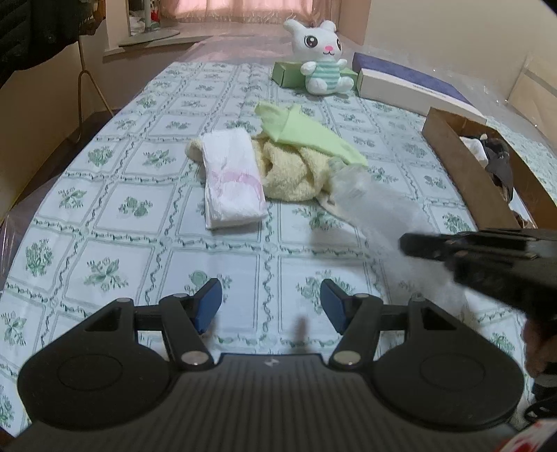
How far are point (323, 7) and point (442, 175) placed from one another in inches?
72.55

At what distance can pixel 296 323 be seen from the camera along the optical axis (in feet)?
0.638

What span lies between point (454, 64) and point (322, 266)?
1660mm

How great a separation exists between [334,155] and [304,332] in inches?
7.61

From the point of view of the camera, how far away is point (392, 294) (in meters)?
0.215

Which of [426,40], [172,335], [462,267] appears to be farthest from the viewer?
[426,40]

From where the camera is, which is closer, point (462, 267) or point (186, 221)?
point (462, 267)

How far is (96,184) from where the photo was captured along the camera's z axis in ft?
0.896

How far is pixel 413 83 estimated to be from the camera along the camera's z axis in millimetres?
506

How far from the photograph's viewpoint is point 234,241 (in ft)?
0.789

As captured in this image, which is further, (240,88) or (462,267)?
(240,88)

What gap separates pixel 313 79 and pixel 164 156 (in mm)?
334

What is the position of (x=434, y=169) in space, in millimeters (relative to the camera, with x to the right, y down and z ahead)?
(270, -84, 362)

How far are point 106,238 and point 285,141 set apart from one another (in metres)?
0.214

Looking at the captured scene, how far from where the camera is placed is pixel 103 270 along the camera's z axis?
8.01 inches

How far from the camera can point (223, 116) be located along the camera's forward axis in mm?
398

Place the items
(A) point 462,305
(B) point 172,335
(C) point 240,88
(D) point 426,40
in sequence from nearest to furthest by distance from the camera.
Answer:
(B) point 172,335 < (A) point 462,305 < (C) point 240,88 < (D) point 426,40

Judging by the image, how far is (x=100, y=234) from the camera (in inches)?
9.01

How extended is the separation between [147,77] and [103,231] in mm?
1391

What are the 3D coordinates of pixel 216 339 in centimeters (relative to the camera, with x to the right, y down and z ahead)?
(-4.2, 9.1, 18.0)

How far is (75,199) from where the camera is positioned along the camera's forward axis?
0.253 m

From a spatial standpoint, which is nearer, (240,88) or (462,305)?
(462,305)

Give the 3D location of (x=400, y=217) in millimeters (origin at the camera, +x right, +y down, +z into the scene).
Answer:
(102, -2, 188)
